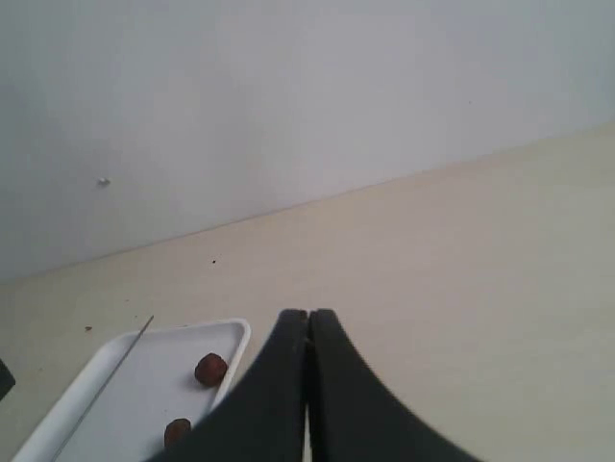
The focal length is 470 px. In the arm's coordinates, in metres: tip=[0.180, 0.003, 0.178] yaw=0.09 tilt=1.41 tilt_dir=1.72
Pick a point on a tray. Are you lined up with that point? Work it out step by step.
Tray: pixel (155, 390)
Going straight down, the gripper lands: below the image
Error right in the image: about -0.226 m
Error up in the image: about 0.216 m
Image right, in the arm's axes = (cos(yaw), sin(yaw)) = (cos(0.09), sin(0.09)) = (0.996, 0.090)
Image up, in the arm's axes = (-sin(yaw), cos(yaw)) = (-0.090, 0.996)
Move = error right * image right + error up * image up = -0.226 * (0.996, 0.090) + 0.216 * (-0.090, 0.996) = (-0.245, 0.195) m
Goal = tip + move = (0.180, 0.003) + (-0.245, 0.195) = (-0.065, 0.198) m
Length of the move = sqrt((-0.245)^2 + 0.195^2) = 0.313 m
Lined up (within 0.02 m)? 0.313 >= 0.02, so no
